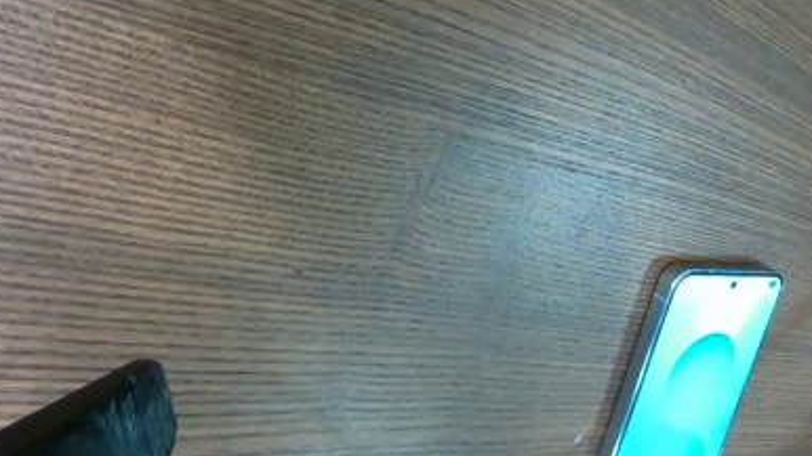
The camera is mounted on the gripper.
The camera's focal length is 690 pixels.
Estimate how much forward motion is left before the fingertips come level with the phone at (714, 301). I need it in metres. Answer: 0.133 metres forward.
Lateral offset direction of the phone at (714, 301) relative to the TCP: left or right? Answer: Right for the phone at (714, 301).
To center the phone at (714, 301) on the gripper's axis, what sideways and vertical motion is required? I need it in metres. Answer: Shift 0.077 metres right and 0.088 metres down.
